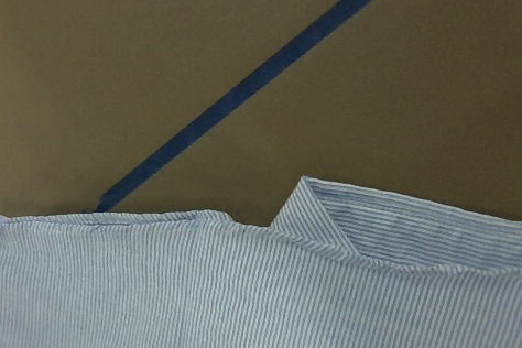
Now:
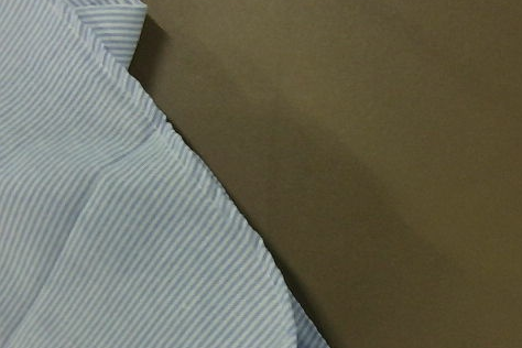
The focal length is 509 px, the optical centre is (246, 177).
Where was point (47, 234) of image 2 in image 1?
out of view
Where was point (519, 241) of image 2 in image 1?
out of view
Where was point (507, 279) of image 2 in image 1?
out of view
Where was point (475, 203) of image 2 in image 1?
out of view
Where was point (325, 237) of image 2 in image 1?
out of view
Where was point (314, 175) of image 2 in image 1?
out of view
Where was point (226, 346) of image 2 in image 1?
out of view
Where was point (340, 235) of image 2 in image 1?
out of view
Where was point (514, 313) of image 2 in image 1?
out of view
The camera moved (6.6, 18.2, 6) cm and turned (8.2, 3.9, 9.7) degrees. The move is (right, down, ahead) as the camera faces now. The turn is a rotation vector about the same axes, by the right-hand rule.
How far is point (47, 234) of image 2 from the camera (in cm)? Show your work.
Same point in image 1: out of view, so can't triangulate
Estimated depth ≈ 19.2 cm
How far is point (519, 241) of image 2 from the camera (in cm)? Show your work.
Same point in image 1: out of view, so can't triangulate
Estimated depth ≈ 17.3 cm
